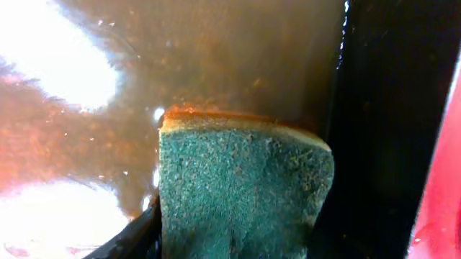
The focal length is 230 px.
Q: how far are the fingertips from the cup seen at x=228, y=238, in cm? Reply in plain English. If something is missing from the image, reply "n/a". n/a
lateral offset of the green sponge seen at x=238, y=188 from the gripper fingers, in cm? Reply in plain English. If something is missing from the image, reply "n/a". 0.3 cm right, more or less.
